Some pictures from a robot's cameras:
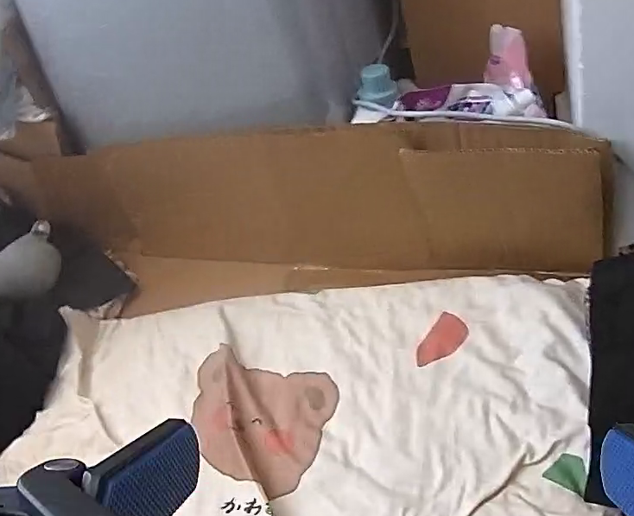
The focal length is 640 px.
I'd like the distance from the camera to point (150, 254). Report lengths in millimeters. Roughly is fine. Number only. 1072
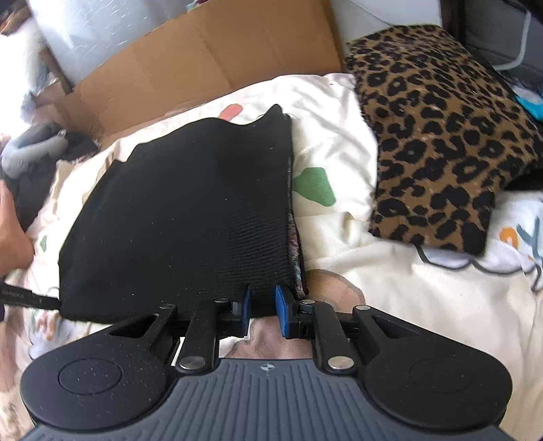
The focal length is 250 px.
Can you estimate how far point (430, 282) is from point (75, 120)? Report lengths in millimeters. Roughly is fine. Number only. 982
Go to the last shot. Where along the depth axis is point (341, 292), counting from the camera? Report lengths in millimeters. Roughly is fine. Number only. 161
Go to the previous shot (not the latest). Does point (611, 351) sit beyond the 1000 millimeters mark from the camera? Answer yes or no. no
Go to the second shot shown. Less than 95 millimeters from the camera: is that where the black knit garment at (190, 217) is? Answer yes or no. no
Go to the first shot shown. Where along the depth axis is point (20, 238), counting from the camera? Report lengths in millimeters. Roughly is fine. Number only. 973
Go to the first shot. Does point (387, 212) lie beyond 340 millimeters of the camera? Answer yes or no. yes
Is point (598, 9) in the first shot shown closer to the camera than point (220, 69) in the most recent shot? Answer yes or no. no
